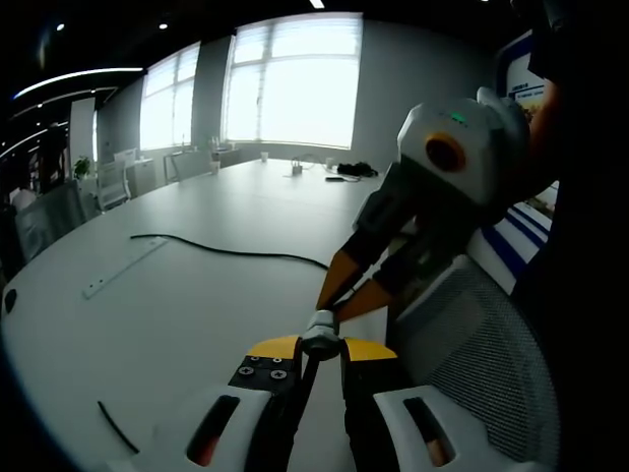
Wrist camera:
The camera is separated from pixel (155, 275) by 36.8 cm.
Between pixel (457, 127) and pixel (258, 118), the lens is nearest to pixel (457, 127).
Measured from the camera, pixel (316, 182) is 119.8 cm away.
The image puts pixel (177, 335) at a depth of 25.6 cm.
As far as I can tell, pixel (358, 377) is 6.6 cm from the camera.
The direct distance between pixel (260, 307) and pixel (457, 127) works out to 35.3 cm.
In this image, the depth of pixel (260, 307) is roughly 34.0 cm.
